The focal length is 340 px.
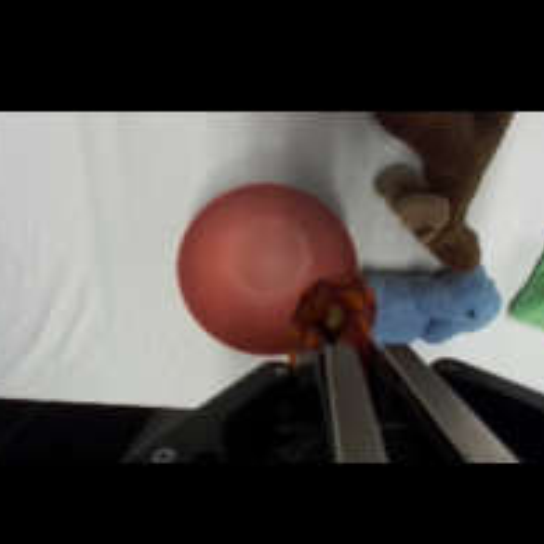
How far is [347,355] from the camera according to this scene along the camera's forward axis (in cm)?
10.7

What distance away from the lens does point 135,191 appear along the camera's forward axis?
359mm

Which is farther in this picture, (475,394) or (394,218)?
(394,218)

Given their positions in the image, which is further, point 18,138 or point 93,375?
point 93,375

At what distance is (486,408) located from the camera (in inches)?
3.65

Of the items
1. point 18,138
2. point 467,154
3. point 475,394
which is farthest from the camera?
point 18,138

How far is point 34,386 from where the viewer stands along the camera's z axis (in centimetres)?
44.2

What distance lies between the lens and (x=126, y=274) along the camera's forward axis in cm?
38.8

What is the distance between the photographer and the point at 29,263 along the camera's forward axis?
390 mm

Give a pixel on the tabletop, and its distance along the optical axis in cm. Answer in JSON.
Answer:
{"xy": [73, 227], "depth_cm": 37.4}

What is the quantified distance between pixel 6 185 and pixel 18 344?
19.7 cm

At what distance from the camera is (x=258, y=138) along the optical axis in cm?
33.8

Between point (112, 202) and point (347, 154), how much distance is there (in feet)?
0.81

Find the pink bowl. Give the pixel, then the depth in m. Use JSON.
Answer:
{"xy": [260, 266], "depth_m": 0.374}

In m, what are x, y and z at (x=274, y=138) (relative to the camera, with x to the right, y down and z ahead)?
(0.003, -0.130, 0.337)

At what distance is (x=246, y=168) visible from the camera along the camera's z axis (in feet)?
1.14

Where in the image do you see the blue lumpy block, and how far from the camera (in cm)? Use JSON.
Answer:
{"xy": [436, 305], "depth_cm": 32.7}

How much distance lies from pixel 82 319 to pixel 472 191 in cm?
43.9

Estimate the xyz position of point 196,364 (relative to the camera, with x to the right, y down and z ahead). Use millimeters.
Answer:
(-95, 117, 421)

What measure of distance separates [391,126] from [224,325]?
24.6 cm

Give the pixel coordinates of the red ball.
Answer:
(333,311)
